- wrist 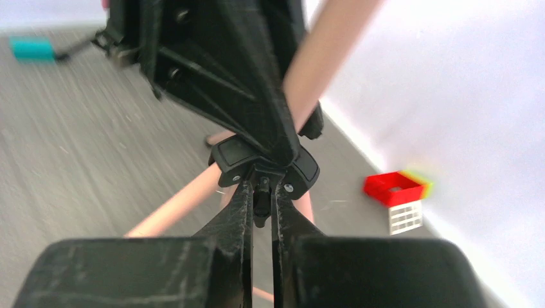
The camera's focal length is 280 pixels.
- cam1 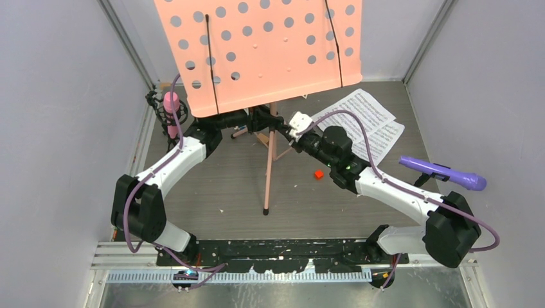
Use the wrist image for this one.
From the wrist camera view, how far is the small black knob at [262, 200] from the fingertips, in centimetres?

3.1cm

